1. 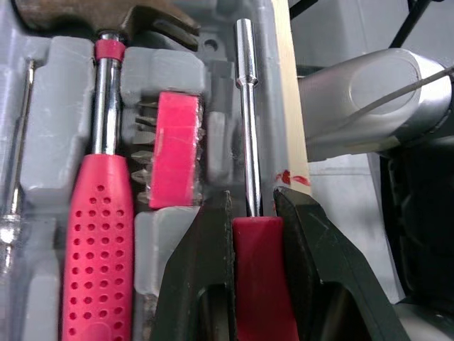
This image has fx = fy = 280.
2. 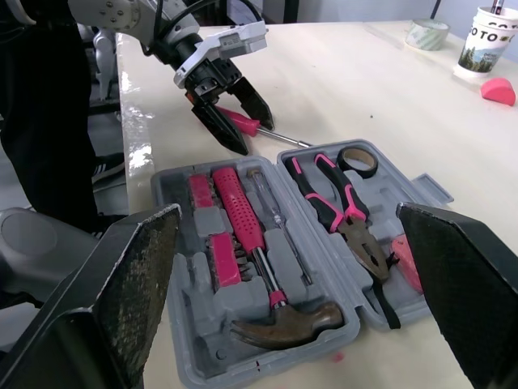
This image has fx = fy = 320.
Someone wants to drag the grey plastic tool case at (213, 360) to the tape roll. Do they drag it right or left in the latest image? Right
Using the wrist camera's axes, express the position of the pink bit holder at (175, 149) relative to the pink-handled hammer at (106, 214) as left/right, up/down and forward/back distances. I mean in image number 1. 0.023 m right, 0.023 m up and 0.009 m forward
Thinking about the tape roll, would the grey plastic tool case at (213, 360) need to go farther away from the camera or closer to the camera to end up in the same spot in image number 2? Farther
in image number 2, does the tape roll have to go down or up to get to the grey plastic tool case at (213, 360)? Down
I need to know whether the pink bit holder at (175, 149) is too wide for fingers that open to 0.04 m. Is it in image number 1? No
